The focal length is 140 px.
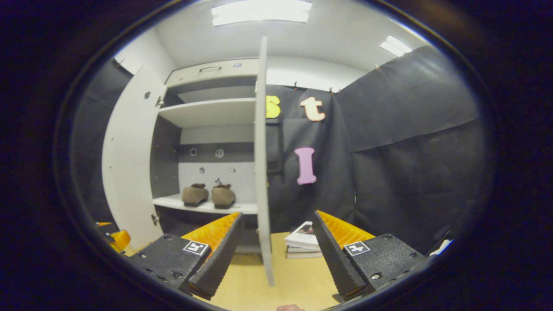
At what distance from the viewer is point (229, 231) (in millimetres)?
102

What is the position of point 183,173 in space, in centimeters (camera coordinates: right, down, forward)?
(-52.2, 9.3, 64.0)

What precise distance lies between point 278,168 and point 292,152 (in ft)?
0.530

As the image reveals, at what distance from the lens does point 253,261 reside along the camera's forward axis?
1.410ft

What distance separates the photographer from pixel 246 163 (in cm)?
68.8

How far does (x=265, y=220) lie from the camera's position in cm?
18.3

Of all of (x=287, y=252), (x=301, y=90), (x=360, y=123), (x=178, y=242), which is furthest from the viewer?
(x=301, y=90)

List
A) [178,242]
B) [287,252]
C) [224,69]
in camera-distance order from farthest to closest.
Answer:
[287,252], [224,69], [178,242]

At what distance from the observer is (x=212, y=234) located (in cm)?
9.2

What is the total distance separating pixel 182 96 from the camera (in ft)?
1.863

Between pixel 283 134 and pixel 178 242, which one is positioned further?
pixel 283 134

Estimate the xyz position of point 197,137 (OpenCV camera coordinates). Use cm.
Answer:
(-44.1, -13.6, 67.0)

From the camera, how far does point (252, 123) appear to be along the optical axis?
0.705 metres

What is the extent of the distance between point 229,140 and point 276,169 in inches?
15.62

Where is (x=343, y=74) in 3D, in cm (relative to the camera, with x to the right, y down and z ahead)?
(93.0, -133.3, 143.0)

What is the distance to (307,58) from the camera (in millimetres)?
1492

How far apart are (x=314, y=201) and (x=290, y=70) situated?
5.408 ft

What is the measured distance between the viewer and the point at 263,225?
18.2cm

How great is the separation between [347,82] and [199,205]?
209.6cm

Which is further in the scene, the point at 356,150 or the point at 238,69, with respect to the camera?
the point at 356,150

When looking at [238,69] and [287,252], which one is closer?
[238,69]

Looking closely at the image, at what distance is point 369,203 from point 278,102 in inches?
45.46

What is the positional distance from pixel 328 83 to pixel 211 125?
1.277 m
